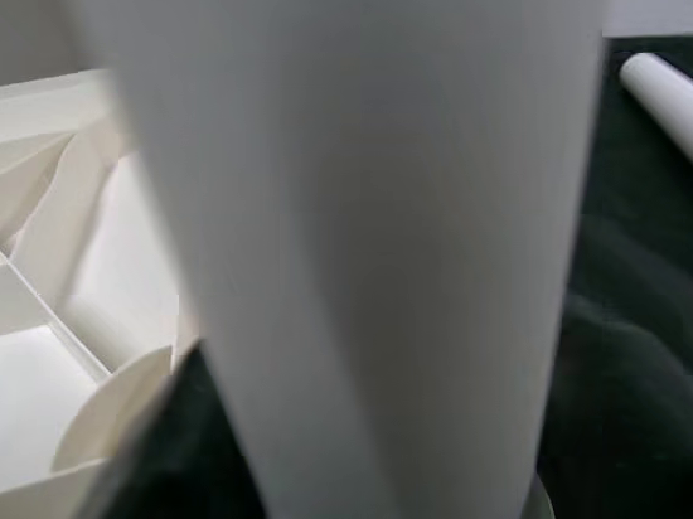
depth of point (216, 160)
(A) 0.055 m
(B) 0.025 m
(A)
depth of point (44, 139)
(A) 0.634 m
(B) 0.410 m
(B)
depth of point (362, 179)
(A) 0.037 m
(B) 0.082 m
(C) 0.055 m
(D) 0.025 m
(C)
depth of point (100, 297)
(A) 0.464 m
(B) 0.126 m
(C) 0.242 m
(C)
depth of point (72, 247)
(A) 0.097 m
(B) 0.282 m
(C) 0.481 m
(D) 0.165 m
(B)
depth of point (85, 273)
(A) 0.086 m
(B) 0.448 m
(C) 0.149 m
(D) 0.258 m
(D)
